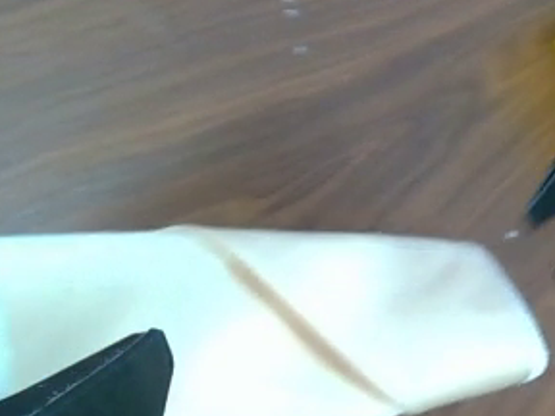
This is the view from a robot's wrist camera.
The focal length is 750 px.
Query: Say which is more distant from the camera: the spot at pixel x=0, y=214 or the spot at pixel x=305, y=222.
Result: The spot at pixel x=305, y=222
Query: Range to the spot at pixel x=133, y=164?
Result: 31.4cm
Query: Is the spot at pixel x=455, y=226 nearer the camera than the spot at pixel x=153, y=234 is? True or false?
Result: False
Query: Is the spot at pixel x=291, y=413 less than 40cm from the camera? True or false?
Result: True
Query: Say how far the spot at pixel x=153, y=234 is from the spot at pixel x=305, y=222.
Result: 9.0cm
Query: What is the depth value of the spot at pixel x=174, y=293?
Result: 28.0cm
